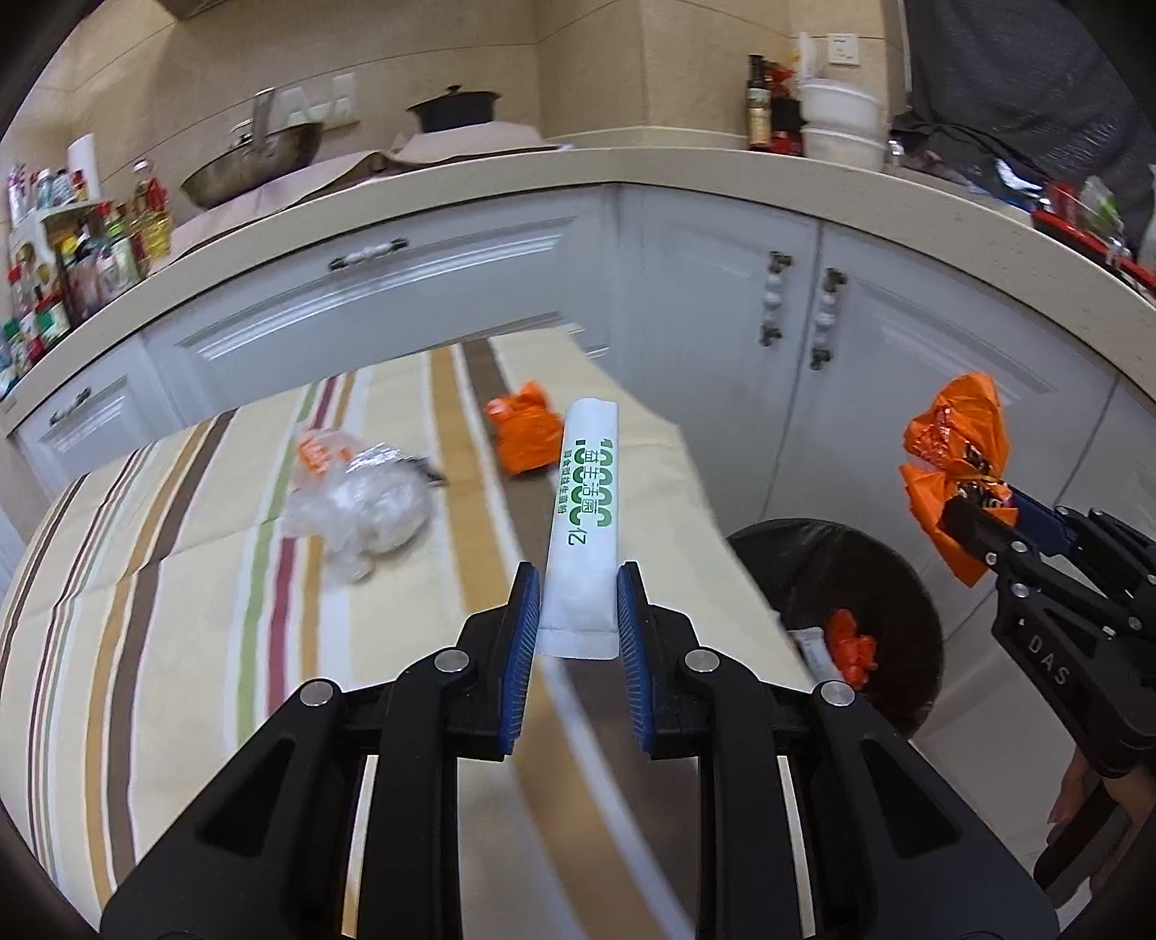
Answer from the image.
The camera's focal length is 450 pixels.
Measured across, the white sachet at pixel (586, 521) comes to 0.020 meters.
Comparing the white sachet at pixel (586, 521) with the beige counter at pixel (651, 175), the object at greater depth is the beige counter.
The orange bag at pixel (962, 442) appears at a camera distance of 0.143 meters.
